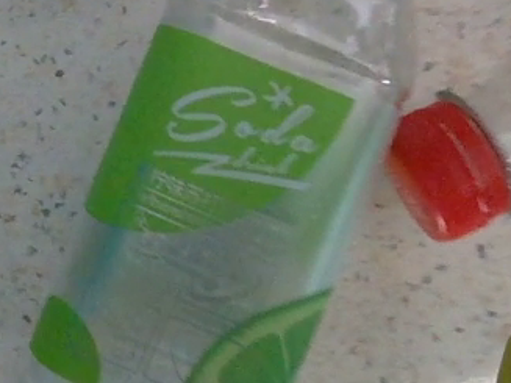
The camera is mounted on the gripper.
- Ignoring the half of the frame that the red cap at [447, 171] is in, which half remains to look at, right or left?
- Left.
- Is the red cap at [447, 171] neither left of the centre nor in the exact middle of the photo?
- Yes.
